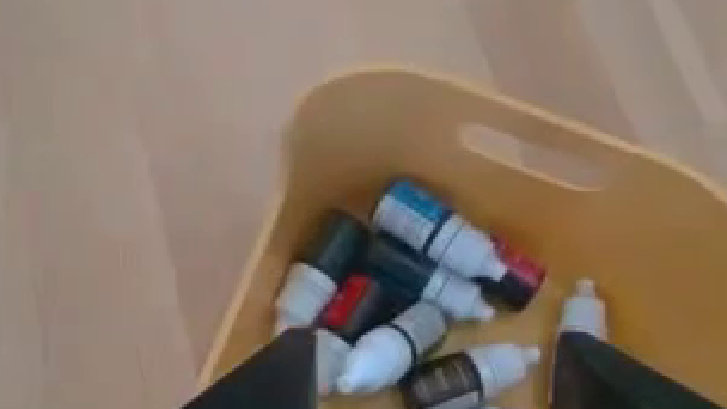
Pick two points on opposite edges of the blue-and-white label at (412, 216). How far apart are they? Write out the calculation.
Actual size ~ 2.1 cm
Opposite edges: (382, 196), (434, 231)
Apparent size = sqrt((434 - 382)**2 + (231 - 196)**2) = 63 px
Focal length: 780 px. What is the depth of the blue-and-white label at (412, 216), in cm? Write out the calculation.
Depth = focal length * actual size / apparent size = 780 * 2.1 / 63 = 26.0 cm
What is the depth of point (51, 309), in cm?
26.8
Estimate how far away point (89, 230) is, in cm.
27.9
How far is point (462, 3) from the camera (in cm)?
32.9
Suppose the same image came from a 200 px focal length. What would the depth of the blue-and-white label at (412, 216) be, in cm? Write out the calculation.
Depth = focal length * actual size / apparent size = 200 * 2.1 / 63 = 6.7 cm
